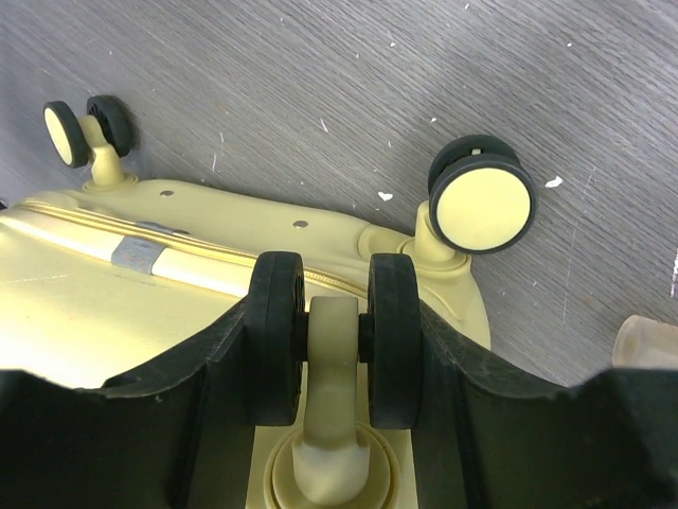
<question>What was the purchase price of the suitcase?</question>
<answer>The photo cannot tell.</answer>
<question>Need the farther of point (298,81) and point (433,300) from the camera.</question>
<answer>point (298,81)</answer>
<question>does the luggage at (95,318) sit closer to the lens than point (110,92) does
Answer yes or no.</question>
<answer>yes</answer>
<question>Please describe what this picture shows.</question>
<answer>A black two-fingered gripper is positioned around a wheel of a yellow suitcase that lies on a grey, wood-grained surface, with further wheels visible nearby.</answer>
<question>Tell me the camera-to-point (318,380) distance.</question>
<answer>approx. 12.8 cm</answer>
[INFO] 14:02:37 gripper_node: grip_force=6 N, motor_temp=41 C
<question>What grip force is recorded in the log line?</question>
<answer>6 N</answer>
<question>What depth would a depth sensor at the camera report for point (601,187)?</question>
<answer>approx. 23.1 cm</answer>
